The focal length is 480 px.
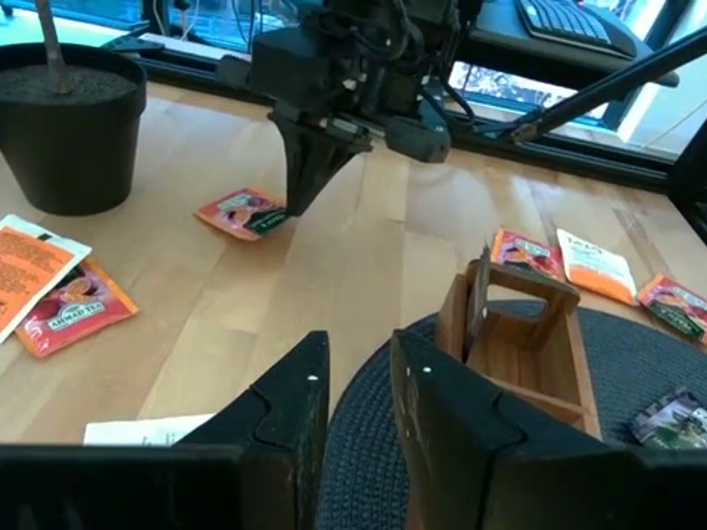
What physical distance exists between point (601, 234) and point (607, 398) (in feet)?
0.745

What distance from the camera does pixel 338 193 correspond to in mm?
463

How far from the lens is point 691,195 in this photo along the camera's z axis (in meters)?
0.597

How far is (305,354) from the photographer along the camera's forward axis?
90mm

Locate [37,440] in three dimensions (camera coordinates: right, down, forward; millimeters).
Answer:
(-157, 87, 224)

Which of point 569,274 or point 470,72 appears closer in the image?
point 569,274

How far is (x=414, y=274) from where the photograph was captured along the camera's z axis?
39.1 cm

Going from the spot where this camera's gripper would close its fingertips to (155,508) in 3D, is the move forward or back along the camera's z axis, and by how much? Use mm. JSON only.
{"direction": "back", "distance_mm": 75}

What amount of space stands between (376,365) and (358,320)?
0.043 m

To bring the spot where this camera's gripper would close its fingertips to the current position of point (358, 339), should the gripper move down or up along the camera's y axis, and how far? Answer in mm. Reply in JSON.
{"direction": "down", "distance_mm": 30}

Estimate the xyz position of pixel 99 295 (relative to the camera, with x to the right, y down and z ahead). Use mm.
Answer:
(-165, 20, 298)

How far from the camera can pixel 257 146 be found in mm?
502

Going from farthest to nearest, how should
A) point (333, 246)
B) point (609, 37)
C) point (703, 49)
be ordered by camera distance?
point (609, 37), point (703, 49), point (333, 246)

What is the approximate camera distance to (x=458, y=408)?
0.070 metres

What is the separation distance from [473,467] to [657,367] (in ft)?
1.187

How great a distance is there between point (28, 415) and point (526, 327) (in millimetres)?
296

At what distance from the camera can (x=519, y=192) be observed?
1.771 ft

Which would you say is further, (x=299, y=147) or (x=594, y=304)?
(x=594, y=304)

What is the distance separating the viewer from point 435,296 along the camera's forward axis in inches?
14.78

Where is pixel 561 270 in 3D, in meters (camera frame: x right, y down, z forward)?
(0.182, 0.005, 0.432)

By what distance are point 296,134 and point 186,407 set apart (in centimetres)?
20.0

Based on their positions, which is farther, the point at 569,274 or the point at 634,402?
the point at 569,274

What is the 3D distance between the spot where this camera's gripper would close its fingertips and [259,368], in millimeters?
193

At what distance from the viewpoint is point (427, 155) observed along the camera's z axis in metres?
0.311

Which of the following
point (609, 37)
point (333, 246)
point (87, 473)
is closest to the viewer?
point (87, 473)

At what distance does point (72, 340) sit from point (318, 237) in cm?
20.2

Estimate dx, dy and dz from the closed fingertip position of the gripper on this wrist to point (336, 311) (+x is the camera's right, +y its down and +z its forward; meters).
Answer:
(-0.015, 0.013, 0.230)
